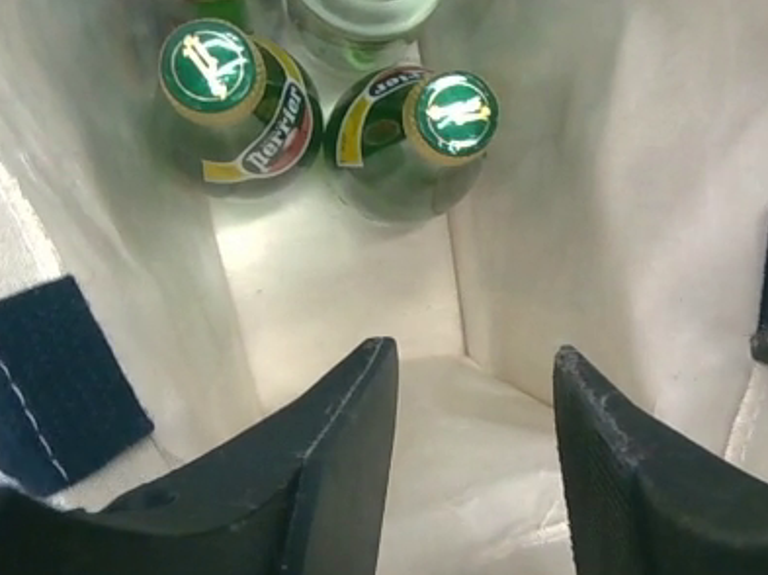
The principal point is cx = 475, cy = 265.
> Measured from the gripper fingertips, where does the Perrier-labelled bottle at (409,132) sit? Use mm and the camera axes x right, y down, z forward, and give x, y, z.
-18, -57, 78
